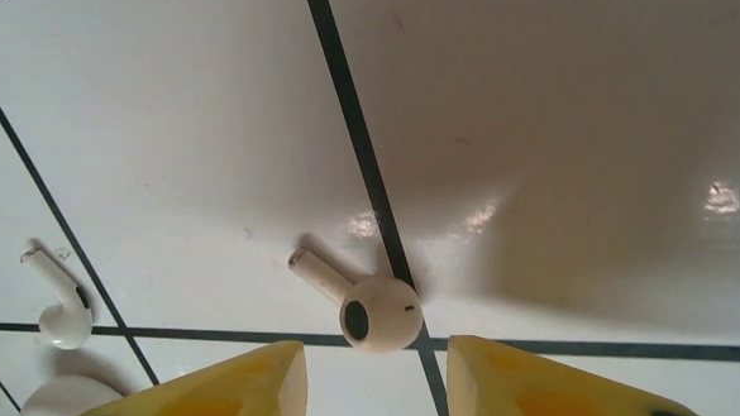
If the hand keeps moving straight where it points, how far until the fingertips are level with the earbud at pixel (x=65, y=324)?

about 5 cm

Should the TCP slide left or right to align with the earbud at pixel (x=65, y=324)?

left

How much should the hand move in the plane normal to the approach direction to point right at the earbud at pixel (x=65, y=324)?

9 cm left; 3 cm down

